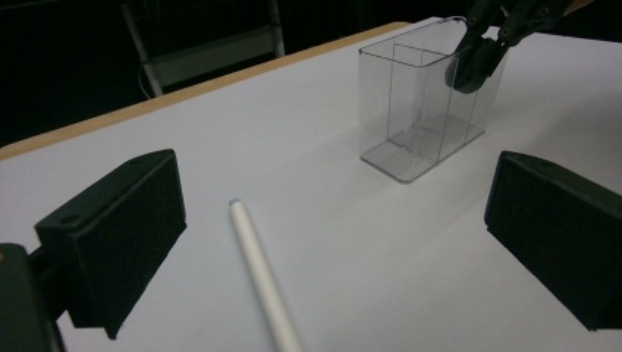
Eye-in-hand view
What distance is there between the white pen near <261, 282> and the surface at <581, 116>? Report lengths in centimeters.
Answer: ~36.2 cm
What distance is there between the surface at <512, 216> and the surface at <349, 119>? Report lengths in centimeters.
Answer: ~30.0 cm
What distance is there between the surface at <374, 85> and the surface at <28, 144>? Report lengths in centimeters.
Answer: ~48.6 cm
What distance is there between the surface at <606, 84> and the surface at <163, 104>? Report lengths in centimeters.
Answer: ~60.2 cm
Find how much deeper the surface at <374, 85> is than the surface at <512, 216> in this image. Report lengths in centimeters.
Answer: ~16.4 cm
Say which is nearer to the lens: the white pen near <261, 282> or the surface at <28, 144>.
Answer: the white pen near <261, 282>
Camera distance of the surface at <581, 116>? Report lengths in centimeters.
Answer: ~32.9 cm
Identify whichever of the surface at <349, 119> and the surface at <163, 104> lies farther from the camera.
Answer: the surface at <163, 104>
